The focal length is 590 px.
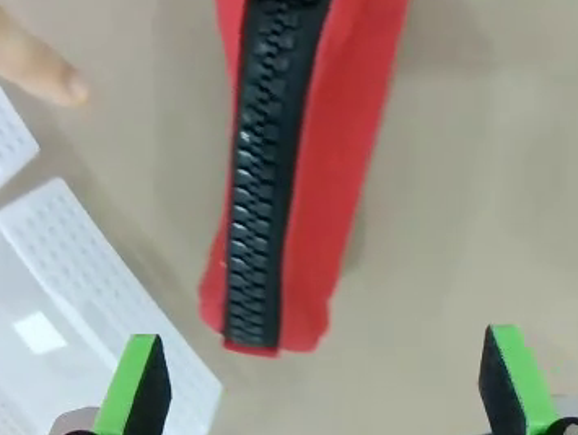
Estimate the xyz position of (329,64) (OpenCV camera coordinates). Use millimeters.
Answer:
(14, -54, 204)

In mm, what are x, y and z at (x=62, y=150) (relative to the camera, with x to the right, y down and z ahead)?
(-149, -42, 368)

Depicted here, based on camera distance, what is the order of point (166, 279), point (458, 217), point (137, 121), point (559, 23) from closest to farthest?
point (559, 23)
point (458, 217)
point (137, 121)
point (166, 279)

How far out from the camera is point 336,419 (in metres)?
0.417

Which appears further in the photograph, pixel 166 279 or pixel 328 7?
pixel 166 279

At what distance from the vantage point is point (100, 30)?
319 mm

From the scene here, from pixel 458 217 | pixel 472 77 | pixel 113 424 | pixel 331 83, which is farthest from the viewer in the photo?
pixel 458 217

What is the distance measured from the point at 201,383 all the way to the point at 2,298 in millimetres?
194

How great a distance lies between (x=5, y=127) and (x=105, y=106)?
0.071 metres

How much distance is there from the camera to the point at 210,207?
35.5 cm

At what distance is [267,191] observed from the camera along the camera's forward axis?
215 millimetres

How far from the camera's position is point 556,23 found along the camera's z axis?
0.249 m

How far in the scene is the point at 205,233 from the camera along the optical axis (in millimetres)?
366

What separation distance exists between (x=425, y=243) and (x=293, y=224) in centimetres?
11.7

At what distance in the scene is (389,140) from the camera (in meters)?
0.302

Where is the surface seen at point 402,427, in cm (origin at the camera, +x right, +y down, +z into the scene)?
(8.0, 15.2, 40.3)

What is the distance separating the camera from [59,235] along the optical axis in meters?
0.353

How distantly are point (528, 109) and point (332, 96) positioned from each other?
0.367 ft

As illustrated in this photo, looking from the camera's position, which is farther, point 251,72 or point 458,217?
point 458,217

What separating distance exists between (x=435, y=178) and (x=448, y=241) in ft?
0.129

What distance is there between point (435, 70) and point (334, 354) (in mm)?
198

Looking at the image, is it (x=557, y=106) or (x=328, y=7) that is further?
(x=557, y=106)

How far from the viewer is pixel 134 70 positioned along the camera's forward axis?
12.81 inches
